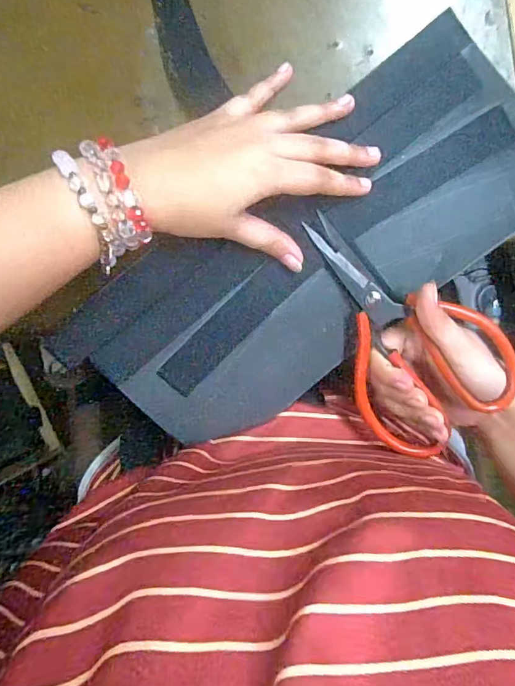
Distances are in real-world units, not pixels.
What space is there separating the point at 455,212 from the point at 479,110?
68 mm

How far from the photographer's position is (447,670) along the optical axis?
184 millimetres

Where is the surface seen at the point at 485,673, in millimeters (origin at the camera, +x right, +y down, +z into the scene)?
(85, 119, 181)

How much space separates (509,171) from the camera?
279 millimetres

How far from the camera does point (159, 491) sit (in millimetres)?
274

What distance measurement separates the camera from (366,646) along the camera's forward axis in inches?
7.61

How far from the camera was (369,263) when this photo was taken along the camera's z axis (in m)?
0.302

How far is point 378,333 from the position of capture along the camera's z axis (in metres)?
0.309

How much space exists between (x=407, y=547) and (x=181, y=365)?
17.2 cm

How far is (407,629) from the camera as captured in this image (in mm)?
196

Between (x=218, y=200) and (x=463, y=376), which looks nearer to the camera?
(x=218, y=200)

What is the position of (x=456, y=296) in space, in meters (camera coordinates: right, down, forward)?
(0.355, -0.089, 0.774)

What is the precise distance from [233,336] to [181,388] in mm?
49

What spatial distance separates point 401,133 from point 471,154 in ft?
0.163

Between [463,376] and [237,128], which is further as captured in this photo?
[463,376]

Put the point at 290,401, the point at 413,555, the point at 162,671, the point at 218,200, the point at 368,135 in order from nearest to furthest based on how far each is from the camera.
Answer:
1. the point at 162,671
2. the point at 413,555
3. the point at 218,200
4. the point at 368,135
5. the point at 290,401

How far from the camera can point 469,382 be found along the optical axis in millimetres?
305

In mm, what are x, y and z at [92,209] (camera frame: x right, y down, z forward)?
(-82, -69, 228)

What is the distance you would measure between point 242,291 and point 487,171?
18.6 cm

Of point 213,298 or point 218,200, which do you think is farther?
point 213,298

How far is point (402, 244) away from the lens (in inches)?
11.88

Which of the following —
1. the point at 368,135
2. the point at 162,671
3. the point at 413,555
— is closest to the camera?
the point at 162,671

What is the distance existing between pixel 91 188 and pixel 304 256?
0.449 ft
